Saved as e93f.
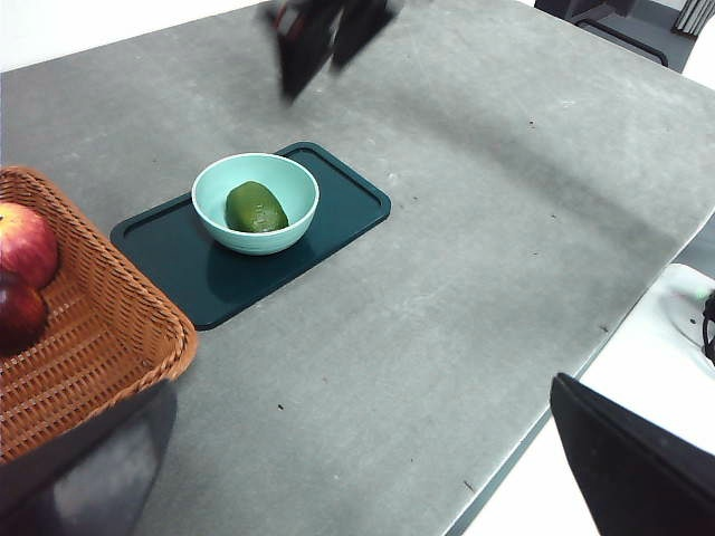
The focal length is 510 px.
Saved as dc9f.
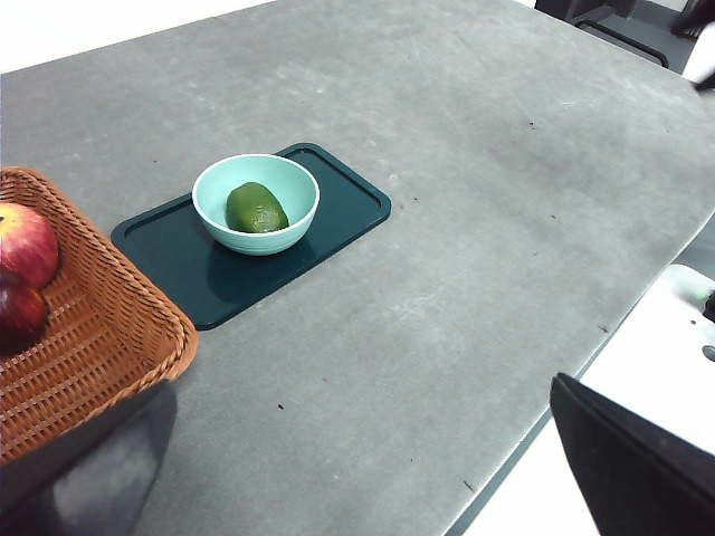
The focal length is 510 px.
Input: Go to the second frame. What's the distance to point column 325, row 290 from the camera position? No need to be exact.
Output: In camera coordinates, point column 325, row 290 has a depth of 20 inches.
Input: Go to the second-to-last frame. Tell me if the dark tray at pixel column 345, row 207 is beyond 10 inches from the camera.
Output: Yes
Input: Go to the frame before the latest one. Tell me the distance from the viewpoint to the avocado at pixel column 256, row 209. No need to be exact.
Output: Looking through the camera, the avocado at pixel column 256, row 209 is about 20 inches away.
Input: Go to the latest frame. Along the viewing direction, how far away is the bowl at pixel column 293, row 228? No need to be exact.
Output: The estimated depth of the bowl at pixel column 293, row 228 from the camera is 19 inches.
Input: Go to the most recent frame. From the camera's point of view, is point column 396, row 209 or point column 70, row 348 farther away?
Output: Of point column 70, row 348 and point column 396, row 209, the one with the larger depth is point column 396, row 209.
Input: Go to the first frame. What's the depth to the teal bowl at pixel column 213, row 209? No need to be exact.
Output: Seen from the camera, the teal bowl at pixel column 213, row 209 lies at a depth of 20 inches.
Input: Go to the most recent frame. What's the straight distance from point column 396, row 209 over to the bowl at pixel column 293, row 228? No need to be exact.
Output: Between point column 396, row 209 and the bowl at pixel column 293, row 228, the distance is 6 inches.
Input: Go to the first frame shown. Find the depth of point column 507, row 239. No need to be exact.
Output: The camera is separated from point column 507, row 239 by 22 inches.
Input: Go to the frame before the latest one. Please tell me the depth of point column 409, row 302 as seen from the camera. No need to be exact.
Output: Point column 409, row 302 is at a depth of 20 inches.
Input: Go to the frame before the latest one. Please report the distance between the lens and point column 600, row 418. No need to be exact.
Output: Point column 600, row 418 appears at a camera distance of 4 inches.
